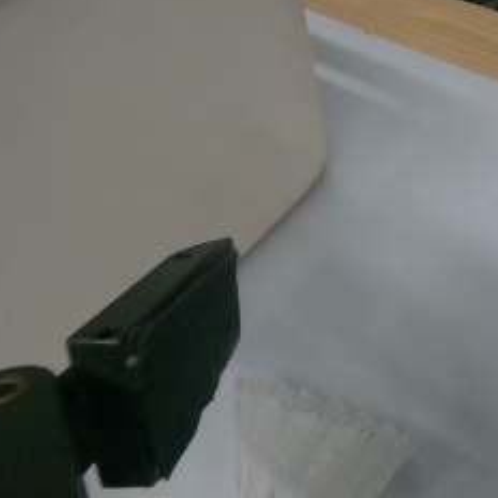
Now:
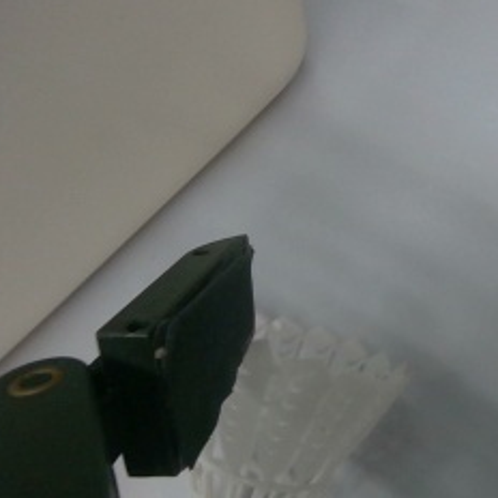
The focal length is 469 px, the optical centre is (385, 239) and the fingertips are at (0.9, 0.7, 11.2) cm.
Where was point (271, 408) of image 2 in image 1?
[296, 471]
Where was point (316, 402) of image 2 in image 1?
[334, 465]
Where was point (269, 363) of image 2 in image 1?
[293, 429]
